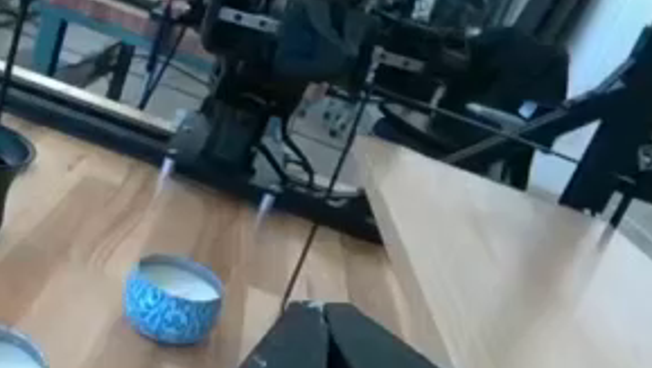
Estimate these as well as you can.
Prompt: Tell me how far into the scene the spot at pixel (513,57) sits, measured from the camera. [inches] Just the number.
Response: 139

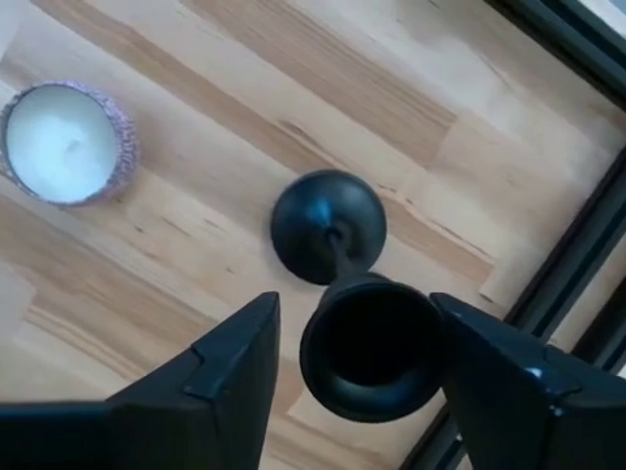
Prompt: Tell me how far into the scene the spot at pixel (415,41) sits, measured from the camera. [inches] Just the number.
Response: 10

